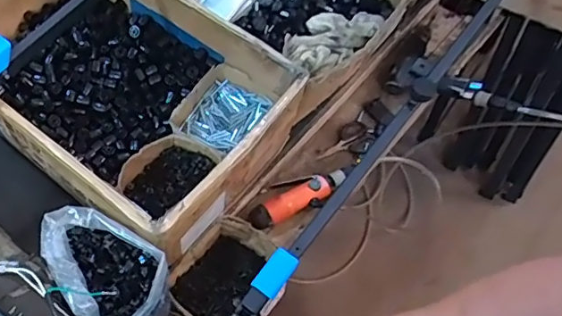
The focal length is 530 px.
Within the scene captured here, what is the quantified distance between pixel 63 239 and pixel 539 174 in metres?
1.45

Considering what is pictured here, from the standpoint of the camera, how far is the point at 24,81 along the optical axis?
854mm

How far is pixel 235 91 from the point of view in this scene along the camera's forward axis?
93.6cm

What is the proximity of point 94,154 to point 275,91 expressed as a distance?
12.29 inches

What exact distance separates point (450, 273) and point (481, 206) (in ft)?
0.73

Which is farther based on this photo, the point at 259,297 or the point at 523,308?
the point at 259,297

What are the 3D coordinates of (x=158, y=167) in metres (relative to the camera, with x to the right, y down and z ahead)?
(-0.201, 0.015, 0.848)

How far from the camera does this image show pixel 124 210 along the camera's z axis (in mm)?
669

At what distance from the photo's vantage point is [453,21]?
1.19 meters

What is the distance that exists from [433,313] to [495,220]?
134.3 centimetres

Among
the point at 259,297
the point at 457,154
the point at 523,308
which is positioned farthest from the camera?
the point at 457,154

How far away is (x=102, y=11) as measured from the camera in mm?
992

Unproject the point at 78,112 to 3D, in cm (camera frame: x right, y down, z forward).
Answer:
(-34.8, -7.8, 86.8)

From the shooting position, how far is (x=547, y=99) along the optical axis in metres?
1.30

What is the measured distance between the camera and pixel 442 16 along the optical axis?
119.6 cm

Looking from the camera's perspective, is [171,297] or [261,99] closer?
[171,297]

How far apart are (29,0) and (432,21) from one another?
0.81 metres

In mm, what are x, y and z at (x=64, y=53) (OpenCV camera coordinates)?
(-385, -188, 901)

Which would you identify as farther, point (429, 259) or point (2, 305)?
point (429, 259)

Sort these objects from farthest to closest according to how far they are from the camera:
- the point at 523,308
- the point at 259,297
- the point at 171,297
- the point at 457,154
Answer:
the point at 457,154 > the point at 171,297 > the point at 259,297 > the point at 523,308

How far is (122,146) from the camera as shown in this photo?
2.812 feet

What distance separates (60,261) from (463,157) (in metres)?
1.36

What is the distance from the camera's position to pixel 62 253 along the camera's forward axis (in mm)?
646
